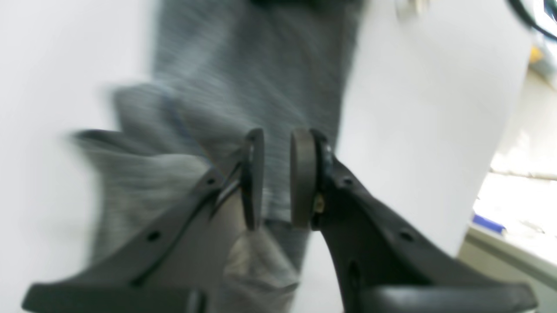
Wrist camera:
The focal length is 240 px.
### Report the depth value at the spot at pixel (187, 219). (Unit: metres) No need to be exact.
0.07

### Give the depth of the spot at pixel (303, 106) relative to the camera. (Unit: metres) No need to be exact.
0.19

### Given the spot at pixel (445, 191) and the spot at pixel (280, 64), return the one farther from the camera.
spot at pixel (445, 191)

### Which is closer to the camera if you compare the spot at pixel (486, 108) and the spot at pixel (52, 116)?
spot at pixel (52, 116)

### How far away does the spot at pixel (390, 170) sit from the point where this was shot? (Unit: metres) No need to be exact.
0.21

